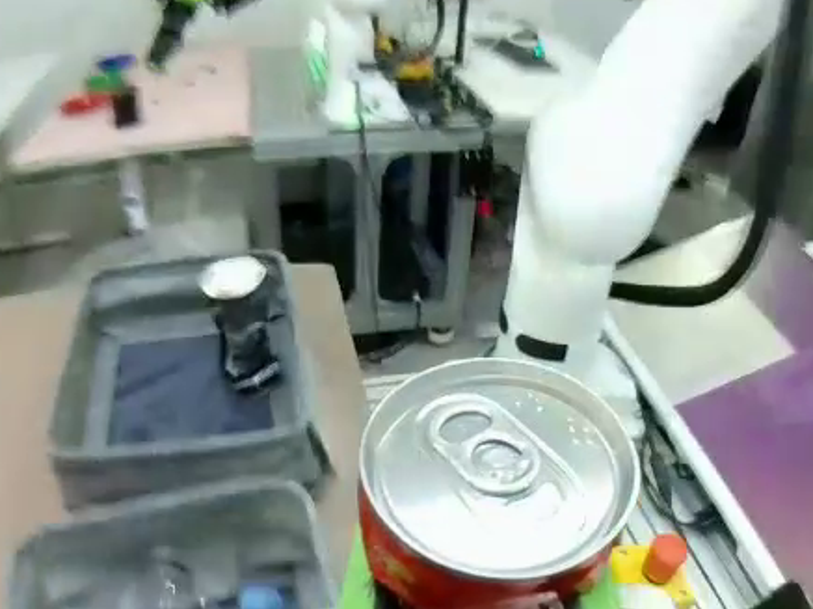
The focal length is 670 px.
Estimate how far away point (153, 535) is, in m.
0.435
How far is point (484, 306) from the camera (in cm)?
231.3
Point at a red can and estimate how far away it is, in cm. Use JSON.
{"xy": [499, 472], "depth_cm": 11.7}
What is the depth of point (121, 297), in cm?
66.1
